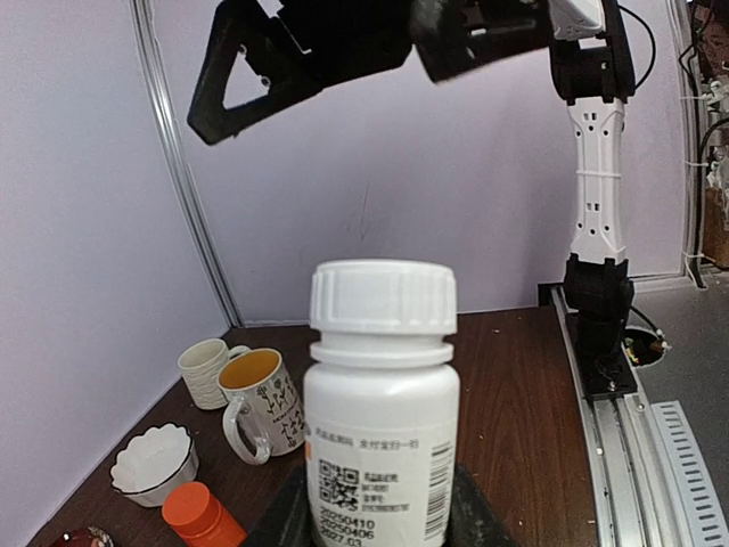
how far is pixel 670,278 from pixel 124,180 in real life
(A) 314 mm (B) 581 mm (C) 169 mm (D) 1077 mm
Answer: D
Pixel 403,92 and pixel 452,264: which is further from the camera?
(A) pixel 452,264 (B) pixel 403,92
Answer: A
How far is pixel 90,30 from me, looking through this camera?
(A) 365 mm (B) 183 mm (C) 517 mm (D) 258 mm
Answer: C
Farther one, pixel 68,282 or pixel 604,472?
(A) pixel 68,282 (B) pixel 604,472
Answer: A
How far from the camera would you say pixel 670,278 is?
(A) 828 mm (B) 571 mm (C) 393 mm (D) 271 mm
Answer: B
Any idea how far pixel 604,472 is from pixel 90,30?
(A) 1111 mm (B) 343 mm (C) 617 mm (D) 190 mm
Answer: A
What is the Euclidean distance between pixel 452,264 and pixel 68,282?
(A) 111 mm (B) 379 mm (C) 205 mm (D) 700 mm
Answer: D
